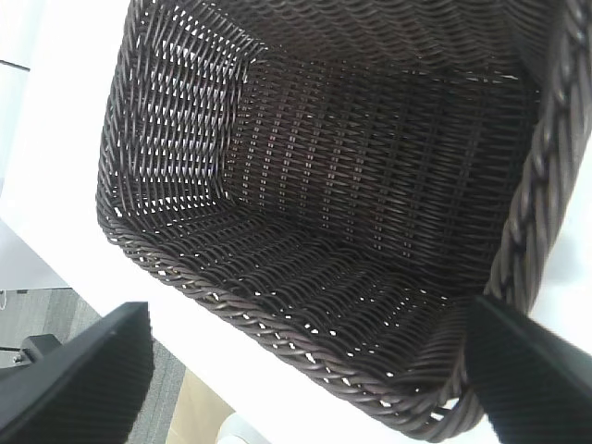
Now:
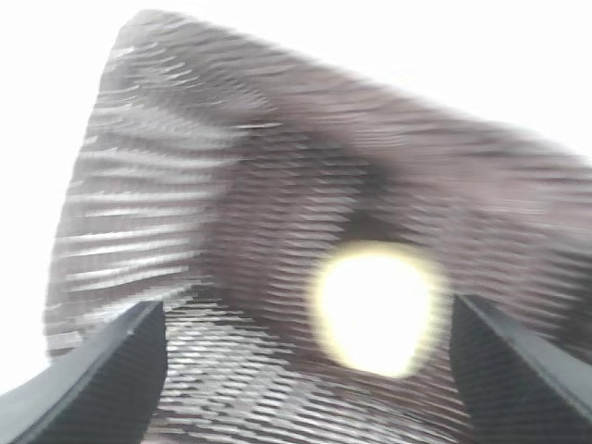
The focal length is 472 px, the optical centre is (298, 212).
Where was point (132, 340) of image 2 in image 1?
on the gripper
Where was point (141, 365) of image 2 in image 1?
on the gripper
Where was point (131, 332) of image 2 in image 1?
on the gripper
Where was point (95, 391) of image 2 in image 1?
on the gripper
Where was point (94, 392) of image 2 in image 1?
on the gripper
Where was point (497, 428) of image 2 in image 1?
on the gripper
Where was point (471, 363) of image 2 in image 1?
on the gripper
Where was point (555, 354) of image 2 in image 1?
on the gripper
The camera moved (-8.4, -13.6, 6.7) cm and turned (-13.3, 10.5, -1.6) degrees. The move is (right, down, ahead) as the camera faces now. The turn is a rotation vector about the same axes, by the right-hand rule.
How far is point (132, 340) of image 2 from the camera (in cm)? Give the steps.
Same point in image 1: it moves with the camera, so can't triangulate
Estimated depth ~ 10.1 cm
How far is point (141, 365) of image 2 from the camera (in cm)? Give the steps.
Same point in image 1: it moves with the camera, so can't triangulate
Estimated depth ~ 10.6 cm
